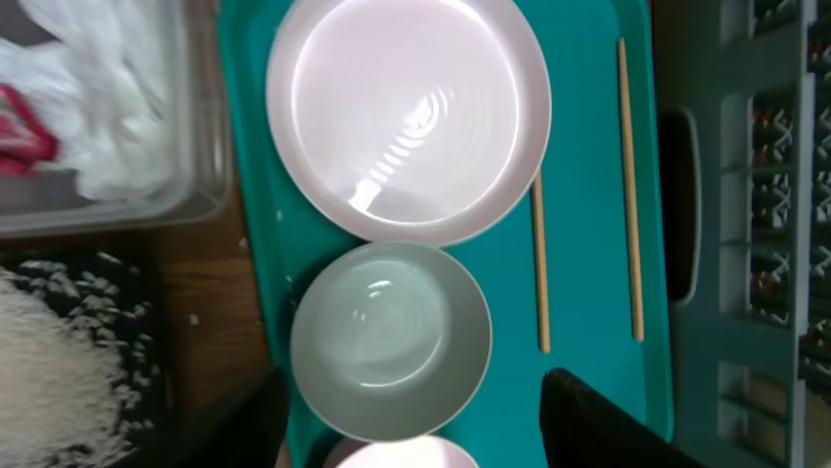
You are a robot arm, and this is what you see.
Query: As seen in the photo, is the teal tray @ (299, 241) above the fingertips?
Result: Yes.
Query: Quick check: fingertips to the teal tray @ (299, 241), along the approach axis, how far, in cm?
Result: 17.6 centimetres.
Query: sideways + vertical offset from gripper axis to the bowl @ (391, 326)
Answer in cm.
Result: Left 1.7 centimetres; down 11.3 centimetres.
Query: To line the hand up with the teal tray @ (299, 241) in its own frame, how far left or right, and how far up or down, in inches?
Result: Left 3.0 inches; down 2.1 inches.
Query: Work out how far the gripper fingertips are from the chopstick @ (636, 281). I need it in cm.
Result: 30.6 centimetres.
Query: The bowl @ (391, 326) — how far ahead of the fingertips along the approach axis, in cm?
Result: 16.4 centimetres.
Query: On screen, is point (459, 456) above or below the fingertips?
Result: Below.
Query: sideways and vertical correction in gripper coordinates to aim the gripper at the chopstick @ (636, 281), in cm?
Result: Right 18.0 centimetres; down 11.2 centimetres.
